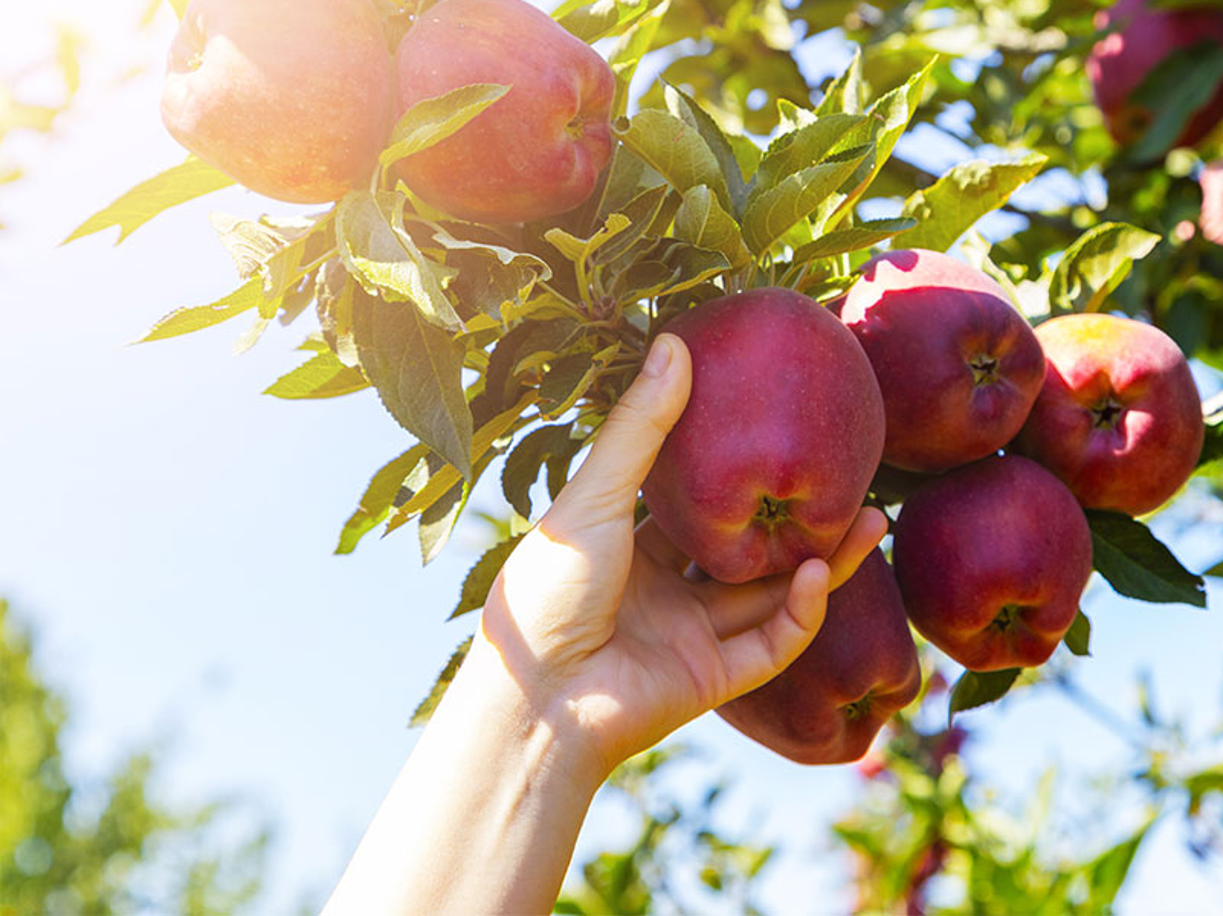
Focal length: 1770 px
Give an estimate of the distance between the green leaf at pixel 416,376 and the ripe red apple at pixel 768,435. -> 3.9in
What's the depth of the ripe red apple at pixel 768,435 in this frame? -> 19.9in
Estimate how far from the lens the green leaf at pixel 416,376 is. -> 19.3in
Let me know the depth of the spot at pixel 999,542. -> 21.3in
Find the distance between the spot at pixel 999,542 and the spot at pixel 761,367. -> 3.8in
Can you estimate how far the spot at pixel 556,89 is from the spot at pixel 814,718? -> 8.4in
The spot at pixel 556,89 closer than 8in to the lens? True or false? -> False
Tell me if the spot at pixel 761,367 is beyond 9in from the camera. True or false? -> True
